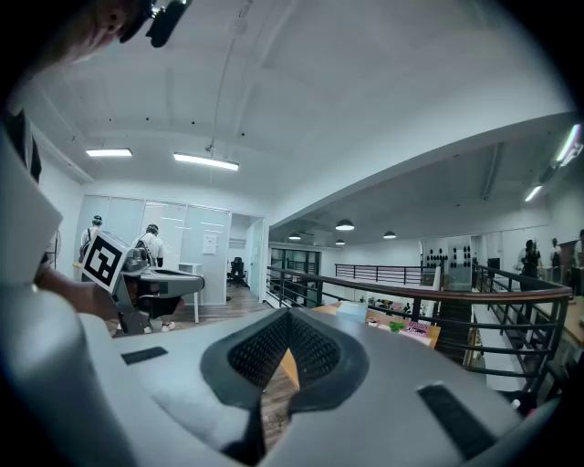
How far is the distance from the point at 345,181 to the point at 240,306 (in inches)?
136.34

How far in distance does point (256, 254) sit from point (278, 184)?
2.110 metres

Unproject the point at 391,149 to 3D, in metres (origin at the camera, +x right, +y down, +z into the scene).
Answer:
(1.010, -0.920, 1.075)

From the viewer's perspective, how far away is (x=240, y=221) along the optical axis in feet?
18.763

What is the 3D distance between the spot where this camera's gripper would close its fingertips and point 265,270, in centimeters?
368.1

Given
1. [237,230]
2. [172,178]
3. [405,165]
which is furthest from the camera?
[237,230]

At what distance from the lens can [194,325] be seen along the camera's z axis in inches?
72.19

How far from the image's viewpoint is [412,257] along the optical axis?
5.103 m

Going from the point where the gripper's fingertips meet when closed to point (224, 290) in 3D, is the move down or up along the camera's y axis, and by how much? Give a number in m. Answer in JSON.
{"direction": "down", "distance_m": 1.188}

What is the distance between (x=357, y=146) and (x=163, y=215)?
13.230 feet

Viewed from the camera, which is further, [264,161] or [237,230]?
[237,230]

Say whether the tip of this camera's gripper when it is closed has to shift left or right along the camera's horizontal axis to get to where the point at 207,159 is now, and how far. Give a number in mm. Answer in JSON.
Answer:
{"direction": "left", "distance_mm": 1465}

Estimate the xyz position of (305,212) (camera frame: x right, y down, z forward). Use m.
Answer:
(0.248, -0.529, 2.614)

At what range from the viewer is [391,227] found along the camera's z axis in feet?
18.843

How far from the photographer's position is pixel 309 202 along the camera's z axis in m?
2.288

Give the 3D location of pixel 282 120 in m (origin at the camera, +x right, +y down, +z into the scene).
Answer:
(-0.189, -2.268, 2.157)

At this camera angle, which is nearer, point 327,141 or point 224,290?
point 327,141

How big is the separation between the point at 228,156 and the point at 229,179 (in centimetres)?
61.6

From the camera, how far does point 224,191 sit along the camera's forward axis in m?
3.263

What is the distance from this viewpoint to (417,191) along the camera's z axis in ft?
11.322

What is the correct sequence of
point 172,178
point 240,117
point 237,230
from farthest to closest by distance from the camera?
point 237,230, point 172,178, point 240,117

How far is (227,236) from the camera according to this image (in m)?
3.253

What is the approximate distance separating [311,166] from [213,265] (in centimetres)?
303.3

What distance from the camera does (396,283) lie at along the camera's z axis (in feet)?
18.291

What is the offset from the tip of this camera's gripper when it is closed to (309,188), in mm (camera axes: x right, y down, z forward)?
(314, -953, 2223)

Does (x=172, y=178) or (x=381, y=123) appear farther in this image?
(x=172, y=178)

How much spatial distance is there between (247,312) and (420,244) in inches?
273.62
